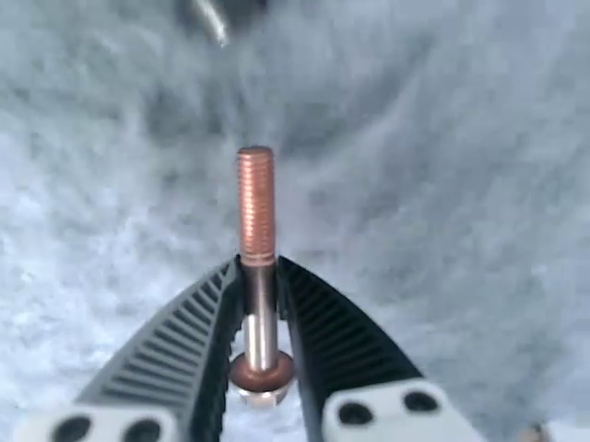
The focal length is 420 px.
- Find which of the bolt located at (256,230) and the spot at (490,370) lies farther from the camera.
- the spot at (490,370)
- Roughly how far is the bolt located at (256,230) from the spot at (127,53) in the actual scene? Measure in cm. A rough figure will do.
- 6 cm
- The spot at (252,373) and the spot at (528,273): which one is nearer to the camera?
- the spot at (252,373)
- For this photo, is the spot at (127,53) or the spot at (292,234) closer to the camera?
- the spot at (127,53)
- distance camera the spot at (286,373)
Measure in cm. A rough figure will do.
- 13 cm
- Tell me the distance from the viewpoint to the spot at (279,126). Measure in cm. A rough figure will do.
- 13 cm
